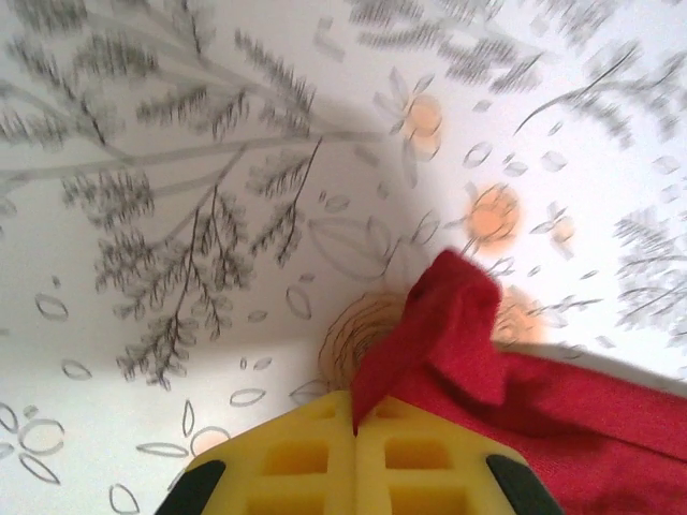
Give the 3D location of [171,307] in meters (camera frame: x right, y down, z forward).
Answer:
(-0.043, 0.012, 0.102)

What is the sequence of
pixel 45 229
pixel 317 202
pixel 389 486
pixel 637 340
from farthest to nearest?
pixel 637 340 → pixel 317 202 → pixel 45 229 → pixel 389 486

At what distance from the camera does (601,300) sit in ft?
0.494

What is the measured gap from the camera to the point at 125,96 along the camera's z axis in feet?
0.317

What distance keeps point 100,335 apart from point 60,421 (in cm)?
2.1

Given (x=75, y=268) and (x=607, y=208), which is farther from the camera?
(x=607, y=208)

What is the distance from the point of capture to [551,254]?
0.465 feet

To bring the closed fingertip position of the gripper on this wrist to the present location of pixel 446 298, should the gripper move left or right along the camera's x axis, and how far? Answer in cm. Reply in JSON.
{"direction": "right", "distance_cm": 2.6}

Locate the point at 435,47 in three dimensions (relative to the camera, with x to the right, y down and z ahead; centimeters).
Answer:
(2.6, -6.3, 12.4)

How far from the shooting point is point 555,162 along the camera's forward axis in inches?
5.55

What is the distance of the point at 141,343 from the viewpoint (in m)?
0.100

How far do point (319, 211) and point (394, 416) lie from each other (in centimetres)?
5.8

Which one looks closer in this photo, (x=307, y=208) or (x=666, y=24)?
(x=307, y=208)

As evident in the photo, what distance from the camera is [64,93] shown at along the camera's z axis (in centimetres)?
9.3

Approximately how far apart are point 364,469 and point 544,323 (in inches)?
4.11

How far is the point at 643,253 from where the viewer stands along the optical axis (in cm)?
15.7

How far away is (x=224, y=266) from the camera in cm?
10.6

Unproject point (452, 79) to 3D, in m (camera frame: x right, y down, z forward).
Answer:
(0.032, -0.054, 0.126)

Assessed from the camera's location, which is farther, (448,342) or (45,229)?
(448,342)

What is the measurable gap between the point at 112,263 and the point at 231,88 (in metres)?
0.051

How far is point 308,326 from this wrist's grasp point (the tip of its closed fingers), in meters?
0.028

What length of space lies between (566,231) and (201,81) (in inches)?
4.87

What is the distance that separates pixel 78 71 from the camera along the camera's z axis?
93 millimetres

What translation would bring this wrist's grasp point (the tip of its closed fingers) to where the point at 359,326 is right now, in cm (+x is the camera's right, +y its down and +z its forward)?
(0.2, -1.5, 2.5)

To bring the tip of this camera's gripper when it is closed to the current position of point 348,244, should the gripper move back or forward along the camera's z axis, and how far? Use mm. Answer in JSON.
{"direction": "forward", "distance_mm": 23}

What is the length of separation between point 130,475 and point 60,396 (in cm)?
2.5

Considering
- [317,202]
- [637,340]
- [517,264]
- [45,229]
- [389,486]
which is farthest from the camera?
[637,340]
